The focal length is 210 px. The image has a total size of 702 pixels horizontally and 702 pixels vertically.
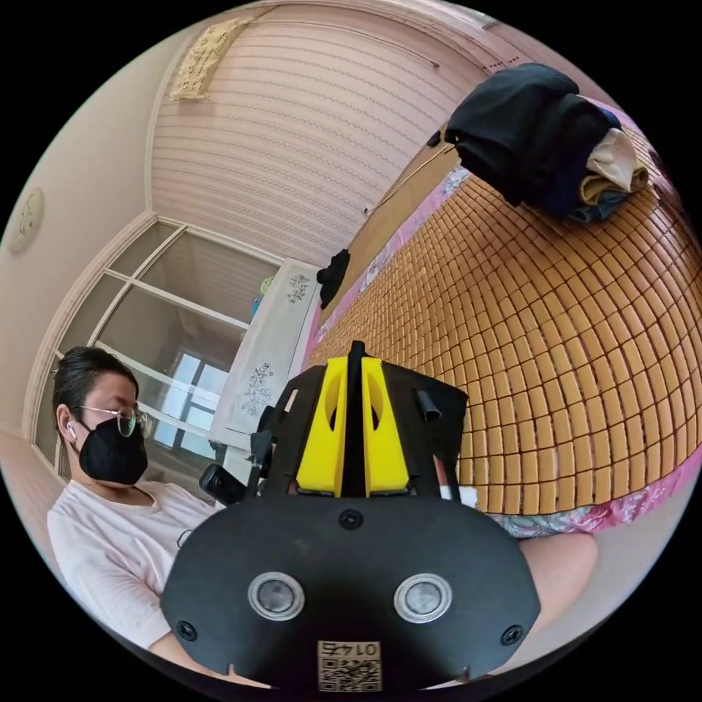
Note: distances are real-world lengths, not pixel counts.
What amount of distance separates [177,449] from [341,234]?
2.45 m

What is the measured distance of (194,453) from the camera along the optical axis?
128.4 cm

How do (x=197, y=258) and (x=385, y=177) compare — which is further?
(x=197, y=258)

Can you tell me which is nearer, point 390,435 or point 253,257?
point 390,435

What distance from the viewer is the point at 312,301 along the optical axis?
2008 mm

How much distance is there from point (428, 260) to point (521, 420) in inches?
20.96

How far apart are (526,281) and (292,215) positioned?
2079 millimetres

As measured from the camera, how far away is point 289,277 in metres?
2.01

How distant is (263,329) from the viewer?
1.72 m

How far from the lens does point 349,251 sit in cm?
178.2

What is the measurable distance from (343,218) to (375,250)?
0.92 metres

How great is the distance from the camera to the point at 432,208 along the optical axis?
2.130 feet

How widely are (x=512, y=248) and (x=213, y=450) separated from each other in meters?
2.03

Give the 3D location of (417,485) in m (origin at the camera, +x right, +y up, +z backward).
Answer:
(0.021, -0.041, -0.057)

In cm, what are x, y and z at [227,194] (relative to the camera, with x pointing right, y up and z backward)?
(-123.2, 160.9, -140.4)

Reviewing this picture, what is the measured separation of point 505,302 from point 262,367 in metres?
1.66

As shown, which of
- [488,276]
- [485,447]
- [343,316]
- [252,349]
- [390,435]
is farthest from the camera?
[252,349]

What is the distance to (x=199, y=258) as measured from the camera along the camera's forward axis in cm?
176.3

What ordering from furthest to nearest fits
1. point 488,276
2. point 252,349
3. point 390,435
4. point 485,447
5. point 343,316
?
point 252,349 > point 343,316 > point 488,276 > point 485,447 > point 390,435

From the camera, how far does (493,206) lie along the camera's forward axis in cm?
36.4

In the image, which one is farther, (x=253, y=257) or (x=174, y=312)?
(x=253, y=257)

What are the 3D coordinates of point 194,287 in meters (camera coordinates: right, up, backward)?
(-1.630, 0.729, -1.675)

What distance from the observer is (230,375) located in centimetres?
148.2
